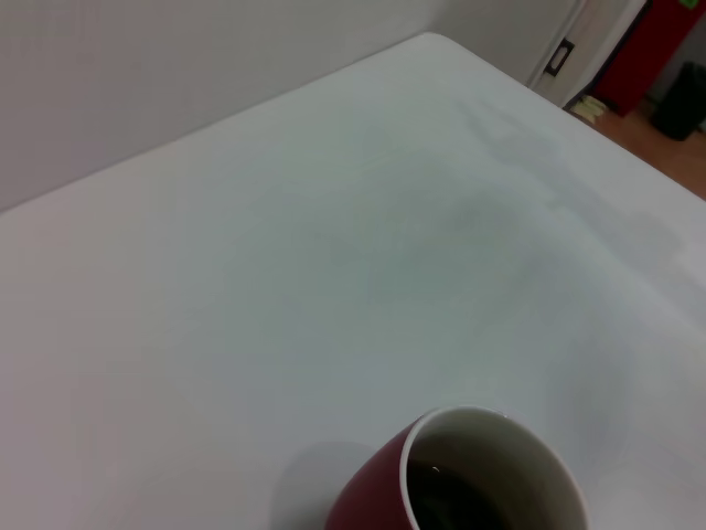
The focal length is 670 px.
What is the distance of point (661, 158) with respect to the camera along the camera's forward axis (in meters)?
2.95

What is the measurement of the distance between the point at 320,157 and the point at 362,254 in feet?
0.34

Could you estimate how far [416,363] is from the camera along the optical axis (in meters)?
0.40

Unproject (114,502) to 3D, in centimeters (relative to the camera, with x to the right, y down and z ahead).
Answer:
(-9.7, 9.9, 28.4)

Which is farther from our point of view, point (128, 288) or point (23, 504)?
point (128, 288)

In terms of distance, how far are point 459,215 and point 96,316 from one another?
283mm

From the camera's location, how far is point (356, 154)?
529 millimetres

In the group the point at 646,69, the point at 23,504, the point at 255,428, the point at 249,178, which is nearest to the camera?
the point at 23,504

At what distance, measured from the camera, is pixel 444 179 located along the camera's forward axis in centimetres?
54.7

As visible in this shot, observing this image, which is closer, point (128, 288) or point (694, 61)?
point (128, 288)

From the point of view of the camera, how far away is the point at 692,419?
0.45m

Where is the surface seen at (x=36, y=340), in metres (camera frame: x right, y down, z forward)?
(-0.148, 0.035, 0.324)

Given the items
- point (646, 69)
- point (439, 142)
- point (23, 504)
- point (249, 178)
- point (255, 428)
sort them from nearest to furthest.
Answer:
point (23, 504) → point (255, 428) → point (249, 178) → point (439, 142) → point (646, 69)

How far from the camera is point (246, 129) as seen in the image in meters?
0.50

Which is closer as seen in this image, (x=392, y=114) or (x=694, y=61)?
(x=392, y=114)

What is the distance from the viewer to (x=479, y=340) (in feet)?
1.41

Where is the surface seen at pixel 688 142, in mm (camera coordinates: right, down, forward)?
(1602, -584, 3170)

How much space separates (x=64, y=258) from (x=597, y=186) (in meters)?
0.47

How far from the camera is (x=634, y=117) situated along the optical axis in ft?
10.39

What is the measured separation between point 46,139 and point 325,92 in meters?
0.27

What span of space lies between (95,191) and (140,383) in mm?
138

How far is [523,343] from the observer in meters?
0.44

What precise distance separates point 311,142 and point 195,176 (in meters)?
0.11
